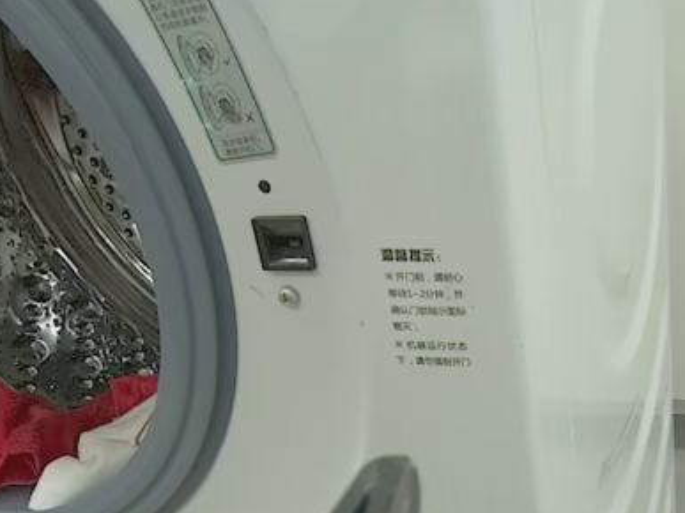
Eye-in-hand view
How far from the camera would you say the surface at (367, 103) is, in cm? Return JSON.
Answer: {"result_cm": 30}
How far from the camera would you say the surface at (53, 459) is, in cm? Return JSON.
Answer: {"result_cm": 52}
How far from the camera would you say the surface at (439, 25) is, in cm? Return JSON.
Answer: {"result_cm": 29}
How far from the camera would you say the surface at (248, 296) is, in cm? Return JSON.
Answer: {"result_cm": 37}
